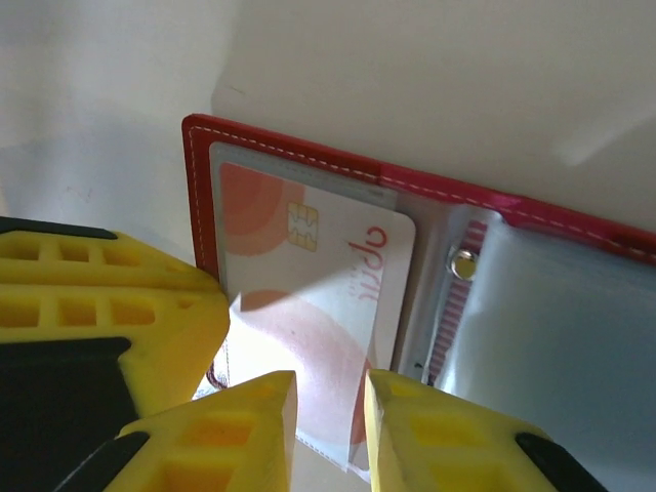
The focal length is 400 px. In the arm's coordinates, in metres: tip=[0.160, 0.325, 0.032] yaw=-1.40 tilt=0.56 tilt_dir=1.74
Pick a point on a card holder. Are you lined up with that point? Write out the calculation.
Card holder: pixel (461, 219)
Where the gripper would land: (358, 357)
Error right in the picture ~ 0.019 m
Error up in the picture ~ 0.042 m
Picture right, in the arm's axes = (cos(yaw), sin(yaw)) = (cos(-1.40), sin(-1.40)) = (0.170, -0.985)
Picture up, in the arm's axes = (-sin(yaw), cos(yaw)) = (0.985, 0.170)
Move = error right * picture right + error up * picture up = 0.019 * (0.170, -0.985) + 0.042 * (0.985, 0.170) = (0.045, -0.012) m
New position = tip + move = (0.160, 0.325) + (0.045, -0.012) = (0.205, 0.313) m
Length of the move = sqrt(0.045**2 + (-0.012)**2) = 0.047 m
Lined up (within 0.02 m)? 0.047 >= 0.02, so no
